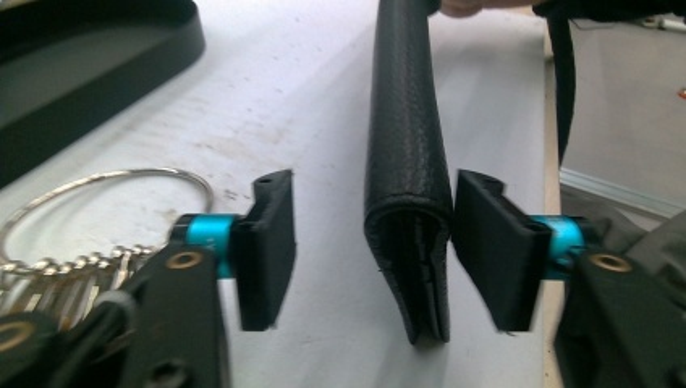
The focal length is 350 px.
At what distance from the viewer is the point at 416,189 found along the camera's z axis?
0.085m

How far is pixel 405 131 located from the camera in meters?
0.101

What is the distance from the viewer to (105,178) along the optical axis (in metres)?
0.198

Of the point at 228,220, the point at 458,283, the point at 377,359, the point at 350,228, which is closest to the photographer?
the point at 228,220

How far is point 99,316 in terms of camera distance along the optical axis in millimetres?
63

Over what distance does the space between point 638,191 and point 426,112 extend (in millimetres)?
1501

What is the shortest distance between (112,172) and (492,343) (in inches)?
8.42

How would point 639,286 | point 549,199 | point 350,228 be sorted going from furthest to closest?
1. point 549,199
2. point 350,228
3. point 639,286

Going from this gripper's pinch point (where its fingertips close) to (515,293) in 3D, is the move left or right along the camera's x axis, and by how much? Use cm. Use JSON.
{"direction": "right", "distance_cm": 2.7}

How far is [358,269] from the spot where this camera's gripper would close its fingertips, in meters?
0.058

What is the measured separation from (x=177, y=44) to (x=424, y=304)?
10.57 inches

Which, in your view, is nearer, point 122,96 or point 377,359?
point 377,359

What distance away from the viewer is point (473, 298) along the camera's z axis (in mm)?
154

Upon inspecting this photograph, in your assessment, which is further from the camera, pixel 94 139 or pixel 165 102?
pixel 165 102

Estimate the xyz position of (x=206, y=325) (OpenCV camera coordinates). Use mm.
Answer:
(-22, 21, 56)

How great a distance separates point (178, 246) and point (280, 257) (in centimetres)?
2.5

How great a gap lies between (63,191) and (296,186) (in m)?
0.127

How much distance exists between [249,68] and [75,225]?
17.9 cm

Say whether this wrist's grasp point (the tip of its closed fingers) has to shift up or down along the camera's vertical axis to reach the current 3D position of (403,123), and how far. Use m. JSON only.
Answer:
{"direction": "up", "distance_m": 0.027}

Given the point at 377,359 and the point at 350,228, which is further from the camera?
the point at 350,228

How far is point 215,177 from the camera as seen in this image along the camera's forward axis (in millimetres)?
202

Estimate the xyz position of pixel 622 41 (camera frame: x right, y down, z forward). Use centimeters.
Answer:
(175.6, -94.8, 217.7)

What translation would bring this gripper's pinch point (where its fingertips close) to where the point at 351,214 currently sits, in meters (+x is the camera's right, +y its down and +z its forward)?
(-0.005, 0.005, 0.074)

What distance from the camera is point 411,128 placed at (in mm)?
102

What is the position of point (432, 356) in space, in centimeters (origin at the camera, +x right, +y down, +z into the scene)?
(3.6, 6.4, 13.6)

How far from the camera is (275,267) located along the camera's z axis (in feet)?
0.286

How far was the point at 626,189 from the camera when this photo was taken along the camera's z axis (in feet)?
4.011
